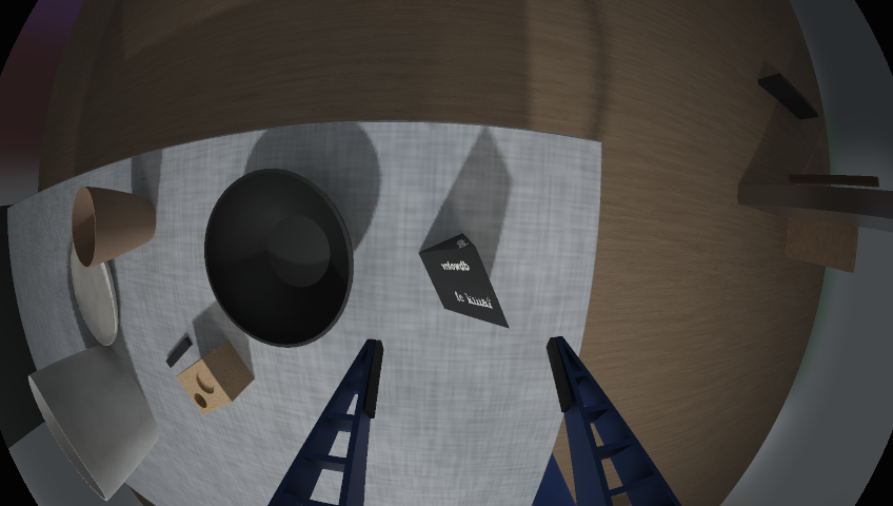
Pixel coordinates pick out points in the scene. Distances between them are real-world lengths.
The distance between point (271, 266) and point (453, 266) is 153 millimeters.
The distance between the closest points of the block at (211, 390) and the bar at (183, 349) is 17 millimeters.
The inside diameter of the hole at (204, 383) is 23 millimeters.
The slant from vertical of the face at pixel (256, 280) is 40°.
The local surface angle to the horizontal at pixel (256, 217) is 50°.
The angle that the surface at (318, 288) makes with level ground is 46°.
